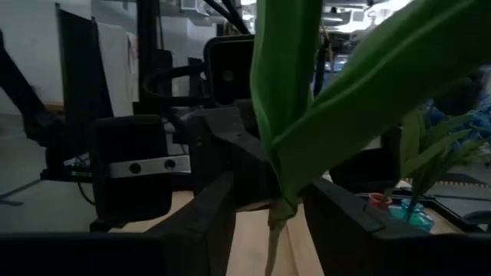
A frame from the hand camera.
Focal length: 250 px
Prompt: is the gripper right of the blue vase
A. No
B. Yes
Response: A.

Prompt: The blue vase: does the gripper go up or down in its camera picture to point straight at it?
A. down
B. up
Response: A.

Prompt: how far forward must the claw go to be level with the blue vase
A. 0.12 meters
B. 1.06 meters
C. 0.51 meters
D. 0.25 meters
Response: D.

